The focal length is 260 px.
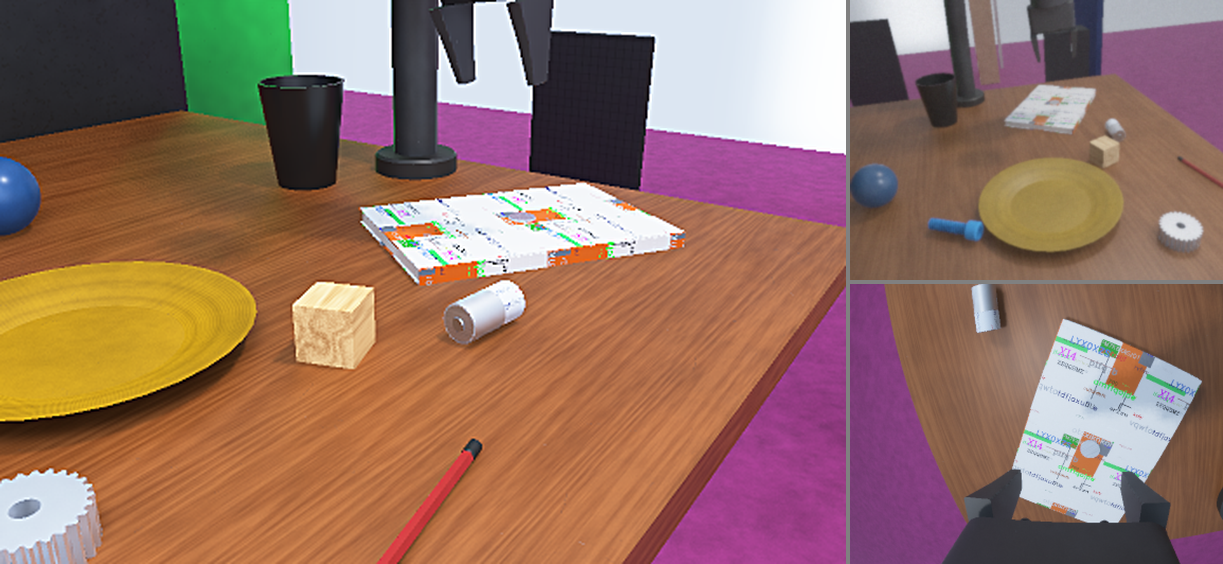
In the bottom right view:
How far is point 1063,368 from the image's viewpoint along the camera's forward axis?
0.26 meters

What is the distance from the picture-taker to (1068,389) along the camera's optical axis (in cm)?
26.6

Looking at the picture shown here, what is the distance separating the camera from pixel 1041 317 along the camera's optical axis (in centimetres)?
25.8

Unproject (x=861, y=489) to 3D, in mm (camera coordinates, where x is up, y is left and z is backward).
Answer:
(-550, 1597, -1926)

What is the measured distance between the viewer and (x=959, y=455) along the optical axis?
0.36 meters

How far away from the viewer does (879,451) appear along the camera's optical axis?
163.8 centimetres

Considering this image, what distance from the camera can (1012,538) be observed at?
92 mm

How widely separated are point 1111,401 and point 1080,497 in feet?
0.43

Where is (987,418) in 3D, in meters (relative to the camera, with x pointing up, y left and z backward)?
(0.007, 0.062, -0.321)

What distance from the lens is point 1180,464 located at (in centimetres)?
27.7

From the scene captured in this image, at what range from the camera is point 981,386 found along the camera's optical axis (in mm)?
306

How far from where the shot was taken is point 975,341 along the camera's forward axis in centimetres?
28.7

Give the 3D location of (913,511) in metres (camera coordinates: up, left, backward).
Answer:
(-0.653, 0.977, -1.788)

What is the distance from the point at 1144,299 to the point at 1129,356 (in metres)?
0.06
